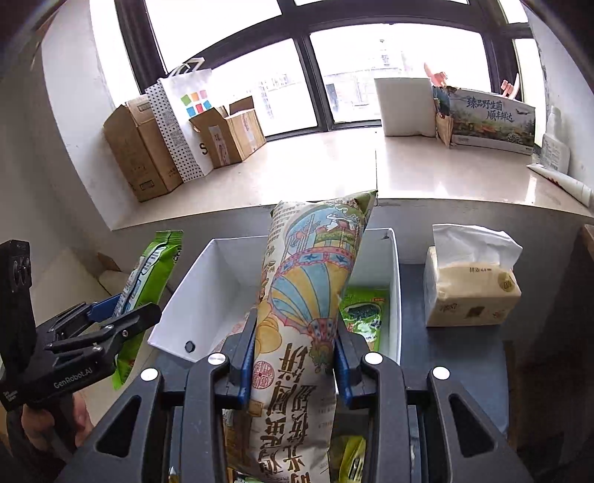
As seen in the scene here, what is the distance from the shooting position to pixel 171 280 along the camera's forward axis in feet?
2.434

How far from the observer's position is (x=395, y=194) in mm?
317

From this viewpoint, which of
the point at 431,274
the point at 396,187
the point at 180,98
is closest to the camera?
the point at 431,274

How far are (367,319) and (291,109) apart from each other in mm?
821

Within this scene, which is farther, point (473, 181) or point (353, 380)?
point (473, 181)

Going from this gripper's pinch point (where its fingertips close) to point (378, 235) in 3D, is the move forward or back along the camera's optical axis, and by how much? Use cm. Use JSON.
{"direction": "forward", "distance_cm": 15.5}

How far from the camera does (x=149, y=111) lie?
554 mm

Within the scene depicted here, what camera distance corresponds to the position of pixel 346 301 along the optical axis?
13.22 inches

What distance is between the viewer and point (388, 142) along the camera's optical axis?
515mm

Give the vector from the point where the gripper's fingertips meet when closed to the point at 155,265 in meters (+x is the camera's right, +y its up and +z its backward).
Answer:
(-0.114, 0.030, -0.034)

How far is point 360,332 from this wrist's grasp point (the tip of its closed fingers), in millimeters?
196

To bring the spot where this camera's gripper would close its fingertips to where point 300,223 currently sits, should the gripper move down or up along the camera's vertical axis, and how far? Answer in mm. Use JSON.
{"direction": "up", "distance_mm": 52}

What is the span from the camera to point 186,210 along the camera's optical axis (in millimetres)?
506

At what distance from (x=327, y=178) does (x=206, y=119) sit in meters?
0.488

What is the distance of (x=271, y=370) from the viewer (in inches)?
2.96

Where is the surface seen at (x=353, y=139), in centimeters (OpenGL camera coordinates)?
(17.7, 34.1, -58.4)

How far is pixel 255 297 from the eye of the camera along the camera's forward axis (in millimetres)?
411

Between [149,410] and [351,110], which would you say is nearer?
[149,410]

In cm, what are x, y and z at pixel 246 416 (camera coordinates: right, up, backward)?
(-1.7, -5.9, -6.9)

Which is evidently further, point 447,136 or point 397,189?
point 447,136

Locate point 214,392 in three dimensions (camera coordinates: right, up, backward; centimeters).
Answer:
(-2.5, -4.4, -6.2)

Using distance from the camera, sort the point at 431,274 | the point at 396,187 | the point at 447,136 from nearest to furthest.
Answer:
the point at 431,274 < the point at 396,187 < the point at 447,136

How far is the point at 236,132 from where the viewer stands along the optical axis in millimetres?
655

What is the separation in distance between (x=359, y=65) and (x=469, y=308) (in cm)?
81.7

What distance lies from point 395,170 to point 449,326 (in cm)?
29.0

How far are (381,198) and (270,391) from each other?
31.6 cm

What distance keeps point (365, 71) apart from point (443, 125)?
39.1 centimetres
